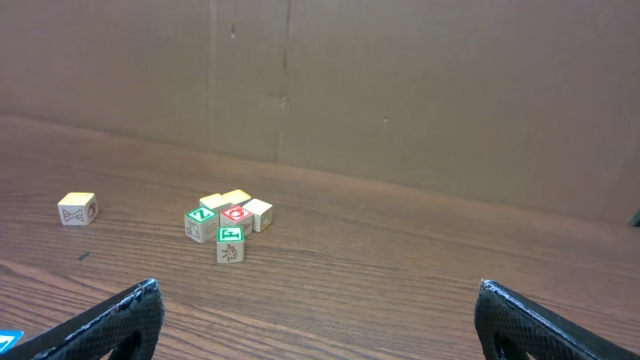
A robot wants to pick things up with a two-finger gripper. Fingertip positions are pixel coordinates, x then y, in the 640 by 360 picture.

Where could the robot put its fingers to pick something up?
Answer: [[57, 215], [103, 214]]

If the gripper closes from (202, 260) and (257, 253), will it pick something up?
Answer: Yes

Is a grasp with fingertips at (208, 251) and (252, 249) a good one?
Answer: Yes

